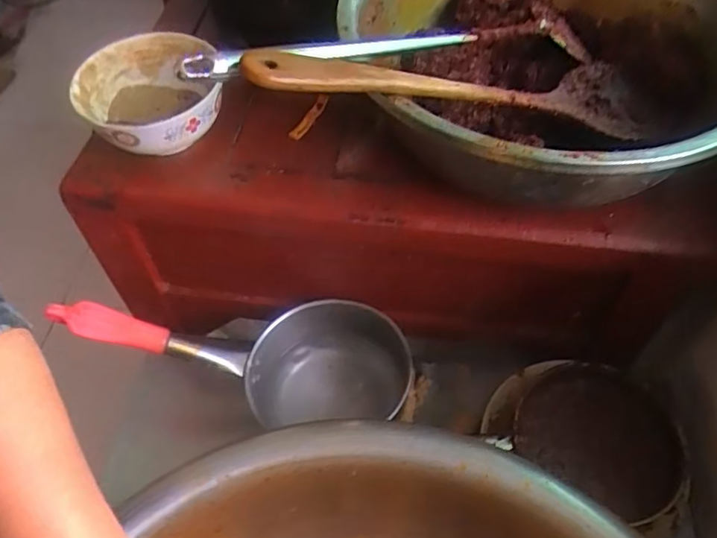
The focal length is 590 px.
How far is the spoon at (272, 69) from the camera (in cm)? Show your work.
Edge pixels: (246, 52), (639, 107)
Actual size across the line of sight ≈ 30.3 cm
Size in the image = √((639 - 246)² + (107 - 52)²) = 397 px
Depth = focal length · actual size / size in the image = 590 · 30.3 / 397 = 45.0 cm
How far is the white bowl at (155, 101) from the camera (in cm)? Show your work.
Edge pixels: (69, 93), (222, 93)
Actual size across the line of sight ≈ 14.1 cm
Size in the image = 222 - 69 = 153 px
Depth = focal length · actual size / size in the image = 590 · 14.1 / 153 = 54.4 cm
